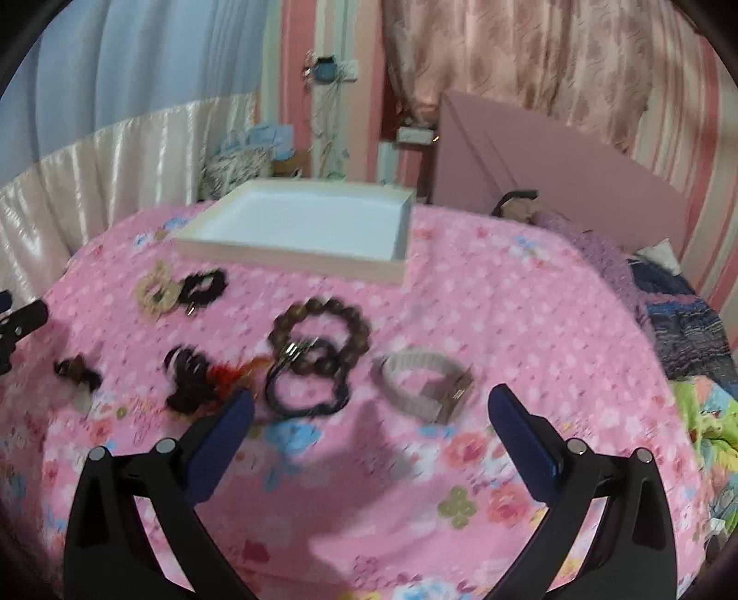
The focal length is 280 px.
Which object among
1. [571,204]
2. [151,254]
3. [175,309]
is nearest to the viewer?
[175,309]

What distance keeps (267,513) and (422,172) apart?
50.32 inches

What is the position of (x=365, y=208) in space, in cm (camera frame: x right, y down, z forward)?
(-0.8, -16.3, 47.2)

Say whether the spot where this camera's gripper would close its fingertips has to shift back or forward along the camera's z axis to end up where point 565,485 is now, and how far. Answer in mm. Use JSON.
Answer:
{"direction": "back", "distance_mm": 82}

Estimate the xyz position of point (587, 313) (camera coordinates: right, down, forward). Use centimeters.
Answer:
(29.2, 1.4, 29.9)

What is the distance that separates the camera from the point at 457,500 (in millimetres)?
150

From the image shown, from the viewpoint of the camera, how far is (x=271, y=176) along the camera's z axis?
0.856 metres

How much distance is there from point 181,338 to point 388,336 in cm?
20.9

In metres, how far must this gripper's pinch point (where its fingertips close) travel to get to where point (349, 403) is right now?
0.091

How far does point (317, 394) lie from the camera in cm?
21.3

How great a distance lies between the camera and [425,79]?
34.28 inches

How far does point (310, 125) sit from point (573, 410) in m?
1.267

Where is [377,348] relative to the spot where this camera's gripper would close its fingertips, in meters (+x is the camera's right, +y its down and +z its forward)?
(0.006, 0.004, 0.124)

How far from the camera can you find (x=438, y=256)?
359 mm

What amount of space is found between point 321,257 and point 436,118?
3.375ft

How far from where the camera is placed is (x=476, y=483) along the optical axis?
0.159 m

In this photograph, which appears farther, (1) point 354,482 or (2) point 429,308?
(2) point 429,308

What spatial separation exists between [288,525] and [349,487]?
0.163 ft

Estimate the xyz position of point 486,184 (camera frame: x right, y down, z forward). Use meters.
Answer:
(0.480, -0.487, 1.024)

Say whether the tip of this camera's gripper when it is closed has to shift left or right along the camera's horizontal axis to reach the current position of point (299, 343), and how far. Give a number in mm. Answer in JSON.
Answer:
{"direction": "left", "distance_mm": 55}

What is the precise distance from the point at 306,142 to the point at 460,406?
4.003ft

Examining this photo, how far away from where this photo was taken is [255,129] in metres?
0.957

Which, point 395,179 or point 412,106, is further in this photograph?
point 395,179

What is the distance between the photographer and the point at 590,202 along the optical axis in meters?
1.013

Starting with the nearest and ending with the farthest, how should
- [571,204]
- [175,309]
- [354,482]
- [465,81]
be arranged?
[354,482]
[175,309]
[465,81]
[571,204]

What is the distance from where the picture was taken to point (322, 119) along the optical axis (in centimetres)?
100.4
